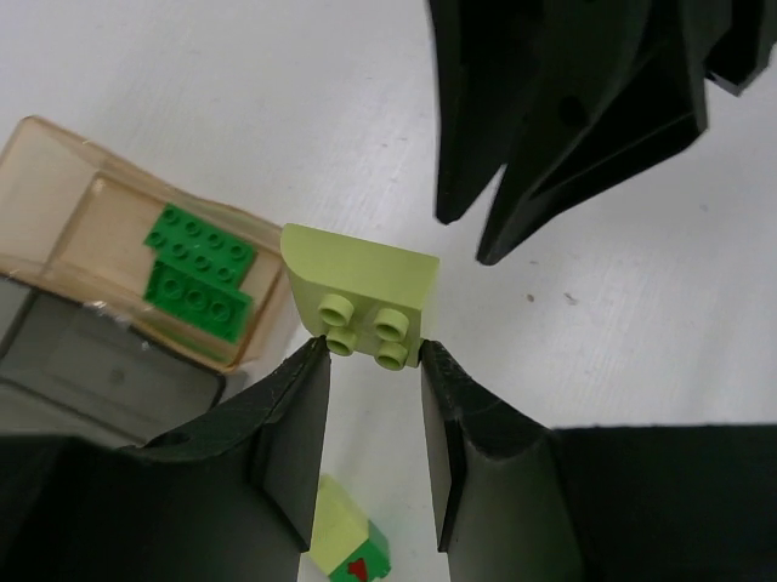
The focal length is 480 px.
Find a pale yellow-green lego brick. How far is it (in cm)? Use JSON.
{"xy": [341, 524], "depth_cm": 26.6}
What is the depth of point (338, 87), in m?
0.33
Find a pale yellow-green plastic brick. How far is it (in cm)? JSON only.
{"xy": [362, 291], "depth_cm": 12.5}
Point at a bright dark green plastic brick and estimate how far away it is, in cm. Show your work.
Position in the image: (220, 257)
Endpoints: (154, 224), (247, 272)
Size in pixels = √((247 - 154)² + (272 - 224)²) = 105 px
True size ≈ 6.5 cm
Depth = focal length · true size / size in pixels = 480 · 6.5 / 105 = 29.7 cm
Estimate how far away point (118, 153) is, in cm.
31.2
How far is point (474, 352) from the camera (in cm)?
31.2
